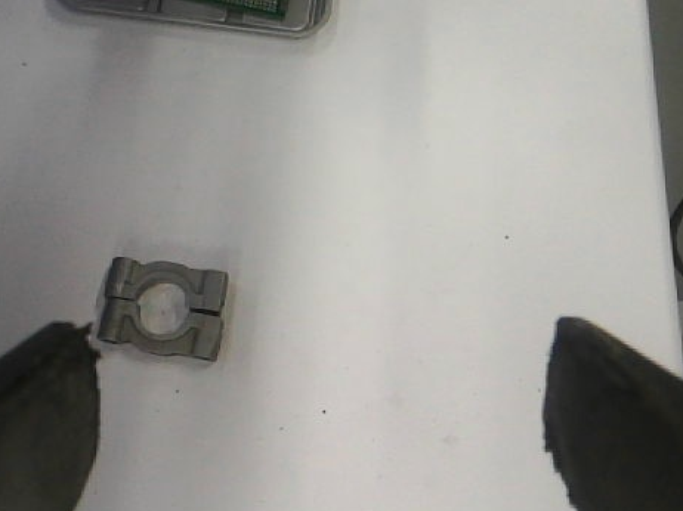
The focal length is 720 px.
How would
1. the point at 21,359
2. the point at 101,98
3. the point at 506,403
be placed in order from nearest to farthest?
1. the point at 21,359
2. the point at 506,403
3. the point at 101,98

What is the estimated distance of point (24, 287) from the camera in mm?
324

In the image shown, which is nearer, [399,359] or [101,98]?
[399,359]

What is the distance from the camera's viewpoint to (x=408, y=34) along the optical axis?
385mm

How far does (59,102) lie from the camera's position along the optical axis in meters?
0.353

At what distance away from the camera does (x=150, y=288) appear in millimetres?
325

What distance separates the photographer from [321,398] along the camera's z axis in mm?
324

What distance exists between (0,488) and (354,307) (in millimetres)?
259

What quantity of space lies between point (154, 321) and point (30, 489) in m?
0.239

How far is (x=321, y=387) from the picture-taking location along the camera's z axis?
12.81 inches

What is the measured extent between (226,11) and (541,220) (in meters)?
0.195

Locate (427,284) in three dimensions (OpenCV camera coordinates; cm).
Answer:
(4.1, 1.3, 34.4)

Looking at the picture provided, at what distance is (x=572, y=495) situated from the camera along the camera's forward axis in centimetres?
10.6

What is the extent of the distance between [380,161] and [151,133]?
11.5 cm

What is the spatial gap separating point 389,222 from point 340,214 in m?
0.024

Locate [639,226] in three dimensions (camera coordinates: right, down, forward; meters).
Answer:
(0.146, -0.015, 0.363)

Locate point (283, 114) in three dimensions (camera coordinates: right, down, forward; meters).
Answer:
(-0.030, -0.072, 0.364)

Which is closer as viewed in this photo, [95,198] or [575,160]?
[95,198]

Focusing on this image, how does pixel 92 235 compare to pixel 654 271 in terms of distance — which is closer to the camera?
pixel 92 235

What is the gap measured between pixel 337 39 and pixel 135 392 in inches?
8.08

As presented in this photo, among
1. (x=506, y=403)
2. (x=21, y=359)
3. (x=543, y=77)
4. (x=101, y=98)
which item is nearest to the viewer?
(x=21, y=359)

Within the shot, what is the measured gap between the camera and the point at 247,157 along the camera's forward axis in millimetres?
355

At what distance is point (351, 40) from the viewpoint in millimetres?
381
